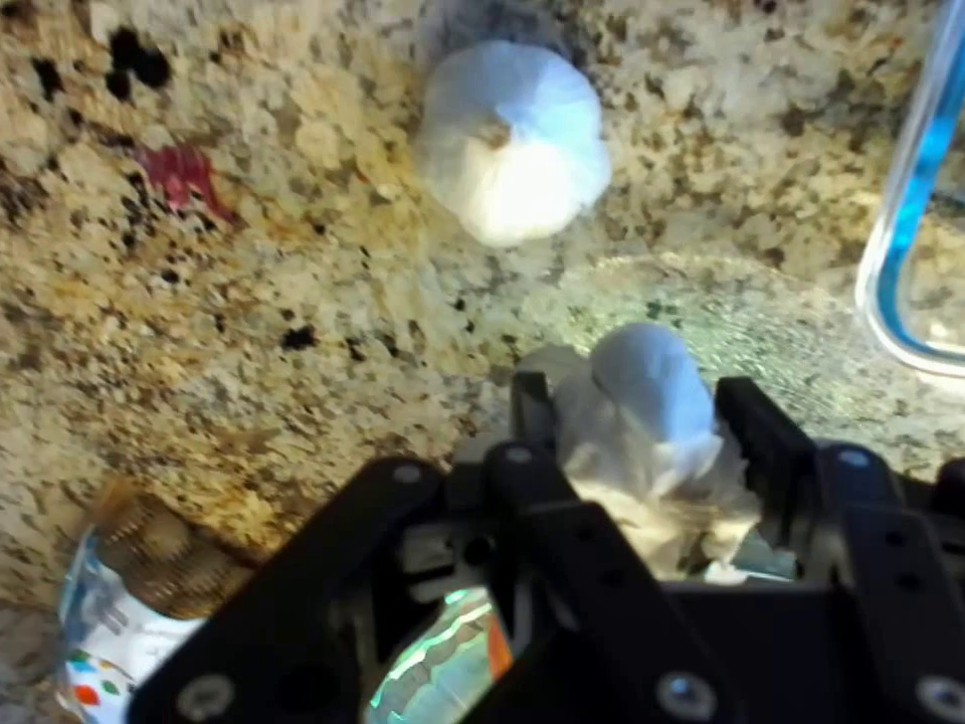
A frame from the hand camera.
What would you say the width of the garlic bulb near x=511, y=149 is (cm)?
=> 6 centimeters
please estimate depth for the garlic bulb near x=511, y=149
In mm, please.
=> 206 millimeters
